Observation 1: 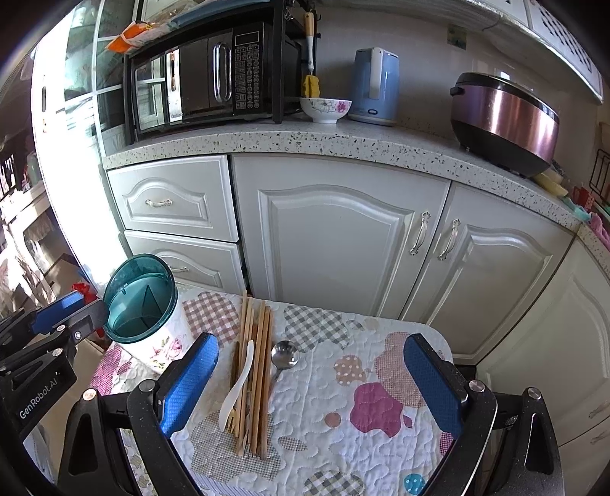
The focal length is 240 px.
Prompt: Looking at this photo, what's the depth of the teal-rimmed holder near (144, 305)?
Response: The depth is 27.9 centimeters.

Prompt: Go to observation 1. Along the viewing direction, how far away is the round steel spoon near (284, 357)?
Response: Around 31.4 centimeters.

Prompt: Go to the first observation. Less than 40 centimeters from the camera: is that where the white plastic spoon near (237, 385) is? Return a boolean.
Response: true

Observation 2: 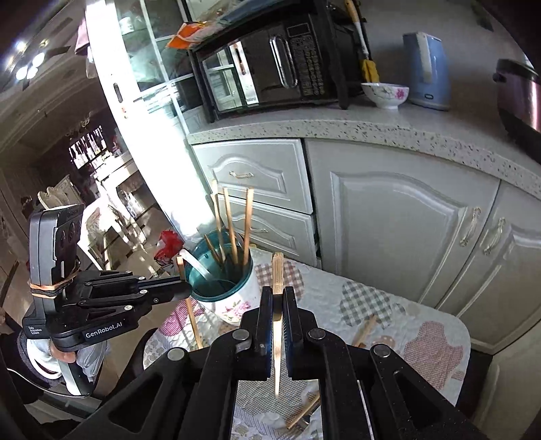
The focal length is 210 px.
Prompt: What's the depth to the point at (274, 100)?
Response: Roughly 49.1 centimeters from the viewpoint.

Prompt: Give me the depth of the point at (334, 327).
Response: Around 32.7 centimeters.

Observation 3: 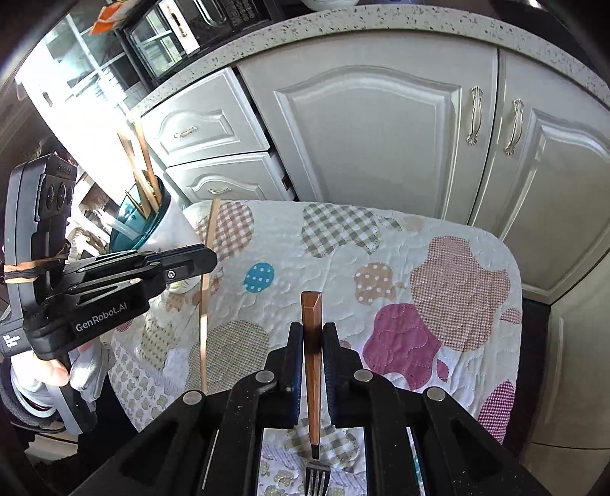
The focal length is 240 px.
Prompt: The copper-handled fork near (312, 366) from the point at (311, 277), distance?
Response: About 15.9 centimeters, straight-line.

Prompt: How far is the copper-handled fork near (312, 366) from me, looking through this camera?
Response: That's 11.6 centimeters.

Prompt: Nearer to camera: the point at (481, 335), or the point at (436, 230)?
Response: The point at (481, 335) sits closer.

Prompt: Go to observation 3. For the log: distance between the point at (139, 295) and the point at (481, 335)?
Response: The distance is about 28.1 centimeters.

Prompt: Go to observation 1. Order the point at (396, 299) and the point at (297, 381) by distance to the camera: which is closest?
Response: The point at (297, 381) is in front.

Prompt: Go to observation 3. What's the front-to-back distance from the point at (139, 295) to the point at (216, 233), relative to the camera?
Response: Around 25.0 centimeters deeper.

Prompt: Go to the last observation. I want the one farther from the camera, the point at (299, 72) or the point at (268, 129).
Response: The farther one is the point at (268, 129).

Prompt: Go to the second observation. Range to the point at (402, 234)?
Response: Somewhere near 43.4 centimeters.

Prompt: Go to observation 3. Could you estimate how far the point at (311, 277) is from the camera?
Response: I'd estimate 26.9 centimeters.

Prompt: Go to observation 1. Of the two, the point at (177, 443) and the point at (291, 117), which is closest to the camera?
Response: Should be the point at (177, 443).

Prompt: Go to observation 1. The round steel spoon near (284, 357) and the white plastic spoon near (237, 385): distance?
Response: Looks like 7.8 centimeters.

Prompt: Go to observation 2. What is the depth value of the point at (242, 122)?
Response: Close to 51.7 centimeters.

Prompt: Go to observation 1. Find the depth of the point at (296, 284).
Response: It's 63.5 centimeters away.

